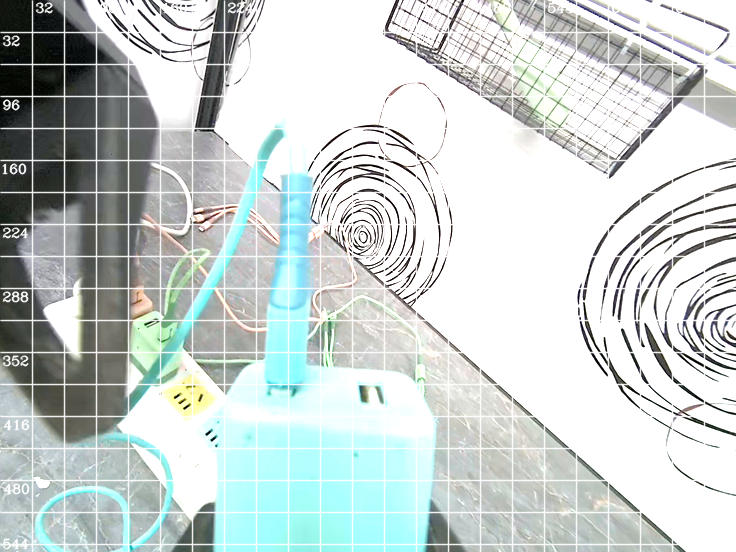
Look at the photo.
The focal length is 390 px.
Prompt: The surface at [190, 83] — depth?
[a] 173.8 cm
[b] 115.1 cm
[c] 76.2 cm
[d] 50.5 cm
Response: c

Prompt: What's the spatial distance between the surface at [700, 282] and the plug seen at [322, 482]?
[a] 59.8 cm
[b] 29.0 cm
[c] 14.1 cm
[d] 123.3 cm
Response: a

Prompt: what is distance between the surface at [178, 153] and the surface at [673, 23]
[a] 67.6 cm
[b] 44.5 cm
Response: a

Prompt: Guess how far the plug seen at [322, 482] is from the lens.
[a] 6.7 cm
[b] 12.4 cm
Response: a

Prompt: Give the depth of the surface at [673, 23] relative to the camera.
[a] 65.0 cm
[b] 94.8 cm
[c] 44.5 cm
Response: c

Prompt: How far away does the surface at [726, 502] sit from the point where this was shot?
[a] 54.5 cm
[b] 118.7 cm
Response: a

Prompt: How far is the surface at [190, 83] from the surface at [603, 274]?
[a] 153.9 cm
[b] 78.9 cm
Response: b

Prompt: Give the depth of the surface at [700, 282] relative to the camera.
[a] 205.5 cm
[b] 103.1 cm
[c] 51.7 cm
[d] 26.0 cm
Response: c

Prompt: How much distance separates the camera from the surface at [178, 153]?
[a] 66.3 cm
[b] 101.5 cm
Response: a

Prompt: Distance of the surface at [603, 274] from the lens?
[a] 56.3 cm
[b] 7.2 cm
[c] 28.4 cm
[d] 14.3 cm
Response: a

